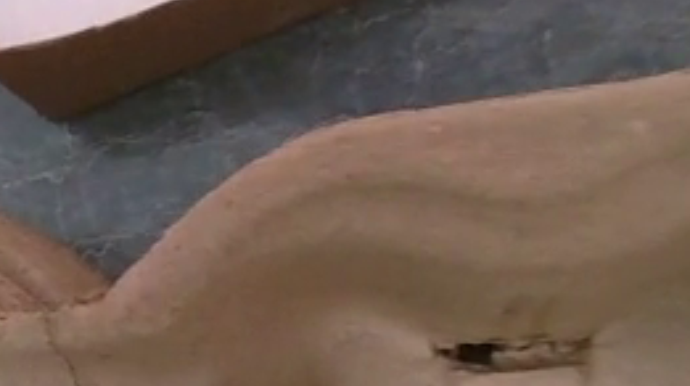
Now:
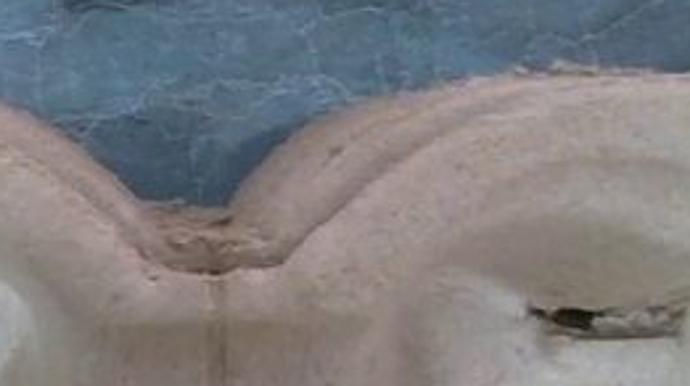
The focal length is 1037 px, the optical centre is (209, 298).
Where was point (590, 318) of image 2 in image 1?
[489, 353]
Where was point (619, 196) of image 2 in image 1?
[374, 211]
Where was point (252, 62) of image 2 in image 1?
hidden
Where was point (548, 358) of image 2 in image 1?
out of view
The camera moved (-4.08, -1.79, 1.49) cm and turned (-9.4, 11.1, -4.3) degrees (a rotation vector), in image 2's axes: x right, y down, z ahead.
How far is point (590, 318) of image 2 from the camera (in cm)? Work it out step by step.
In image 1: (489, 353)
Lens distortion: small
Without the rotation = (489, 353) rotated by (9.4, -11.1, 4.3) degrees = (284, 196)
Disparity in x = 284 - 590 = -306 px
Pixels from centre = 284 - 209 = 75 px
Depth = (focal length * move right - pixels from centre * move ahead) / disparity = (1037 * (-4.08) - 75 * 1.49) / (-306) = (-4230.96 - 111.75) / (-306) = -4342.71 / (-306) = 14.2 cm
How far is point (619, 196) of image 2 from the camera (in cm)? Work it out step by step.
In image 1: (374, 211)
Lens distortion: small
Without the rotation = (374, 211) rotated by (9.4, -11.1, 4.3) degrees = (186, 43)
Disparity in x = 186 - 619 = -433 px
Pixels from centre = 186 - 209 = -23 px
Depth = (focal length * move right - pixels from centre * move ahead) / disparity = (1037 * (-4.08) - (-23) * 1.49) / (-433) = (-4230.96 - (-34.27)) / (-433) = -4196.69 / (-433) = 9.7 cm
